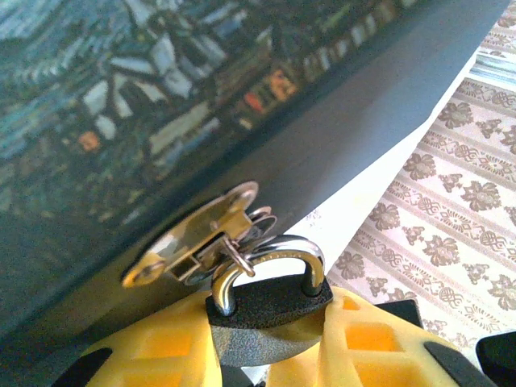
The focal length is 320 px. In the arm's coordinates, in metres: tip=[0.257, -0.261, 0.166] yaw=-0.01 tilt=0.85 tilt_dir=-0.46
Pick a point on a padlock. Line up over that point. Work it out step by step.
Padlock: at (266, 322)
Where the gripper would land: (66, 122)
Offset right in the picture ≈ -0.007 m, ignoring height (the point only appears right of the landing spot because of the viewpoint)
Offset up in the picture ≈ 0.014 m, ignoring height (the point only appears below the landing spot because of the viewpoint)
Picture right, in the arm's axes = (cos(yaw), sin(yaw)) = (cos(-0.01), sin(-0.01)) = (1.000, -0.010)
Picture up, in the arm's axes = (-sin(yaw), cos(yaw)) = (0.010, 1.000)
Move = offset right × picture right + offset up × picture up = -0.007 × (1.000, -0.010) + 0.014 × (0.010, 1.000) = (-0.007, 0.014) m
New position = tip + move = (0.257, -0.261) + (-0.007, 0.014) = (0.250, -0.247) m
Distance to move = √((-0.007)² + 0.014²) = 0.016 m
Already lined up (within 0.02 m)? 0.016 < 0.02, so yes
